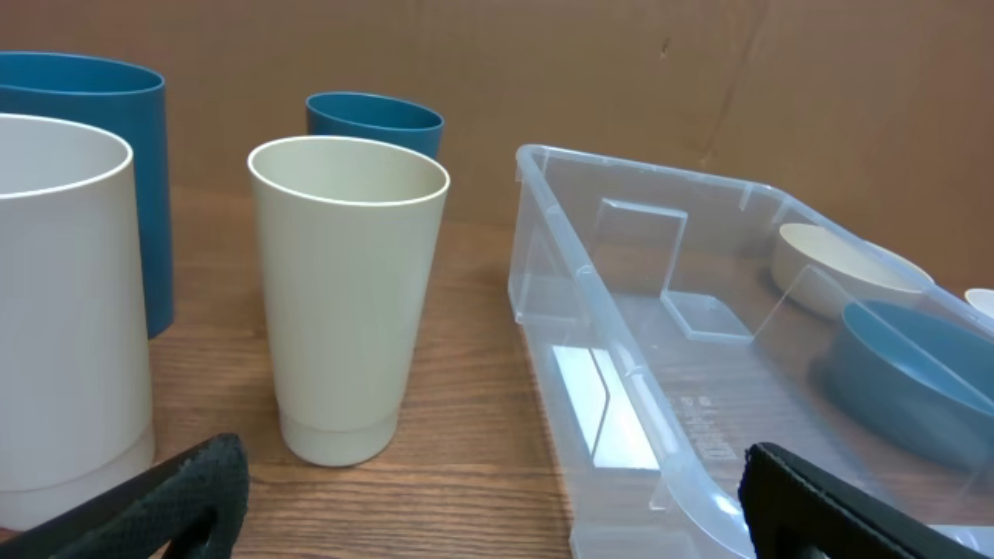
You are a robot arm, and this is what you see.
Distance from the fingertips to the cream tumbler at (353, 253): 5.3 in.
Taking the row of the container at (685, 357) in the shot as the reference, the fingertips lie below it.
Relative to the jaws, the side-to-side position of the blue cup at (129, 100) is 7.8 in left.
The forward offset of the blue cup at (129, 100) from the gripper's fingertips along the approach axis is 8.3 in.
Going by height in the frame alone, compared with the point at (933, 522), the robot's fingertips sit higher.
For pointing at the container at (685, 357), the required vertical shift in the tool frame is down.
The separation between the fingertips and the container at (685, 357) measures 15.3 in.
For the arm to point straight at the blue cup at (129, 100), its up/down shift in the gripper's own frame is 1.7 in up.
